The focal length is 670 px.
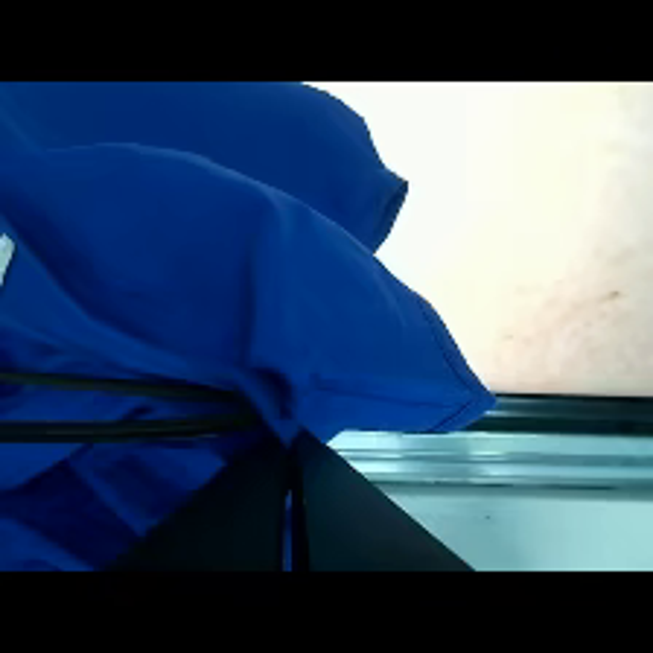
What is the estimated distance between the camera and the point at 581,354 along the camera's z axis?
0.431 m

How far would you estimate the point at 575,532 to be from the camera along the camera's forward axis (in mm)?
469

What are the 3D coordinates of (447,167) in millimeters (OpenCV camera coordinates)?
(97, -114, 395)

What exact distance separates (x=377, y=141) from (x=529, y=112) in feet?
0.286

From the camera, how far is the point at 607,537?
46.9 cm

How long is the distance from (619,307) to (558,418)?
0.265 feet

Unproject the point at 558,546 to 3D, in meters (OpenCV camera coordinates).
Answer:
(0.193, 0.131, 0.472)

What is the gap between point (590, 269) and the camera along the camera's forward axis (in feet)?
1.354

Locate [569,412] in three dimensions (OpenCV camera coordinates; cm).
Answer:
(19.0, 3.4, 44.4)

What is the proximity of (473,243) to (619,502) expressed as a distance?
0.694 ft

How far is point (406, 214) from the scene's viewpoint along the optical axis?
40.4 centimetres

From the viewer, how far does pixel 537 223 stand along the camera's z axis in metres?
0.404

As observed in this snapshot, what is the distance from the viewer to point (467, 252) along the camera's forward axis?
1.348 feet

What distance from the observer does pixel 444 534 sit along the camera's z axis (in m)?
0.470

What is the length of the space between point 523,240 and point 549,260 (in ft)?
0.070

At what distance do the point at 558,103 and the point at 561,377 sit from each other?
168 millimetres

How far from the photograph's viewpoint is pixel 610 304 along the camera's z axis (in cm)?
42.0

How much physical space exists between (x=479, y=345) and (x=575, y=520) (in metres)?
0.147
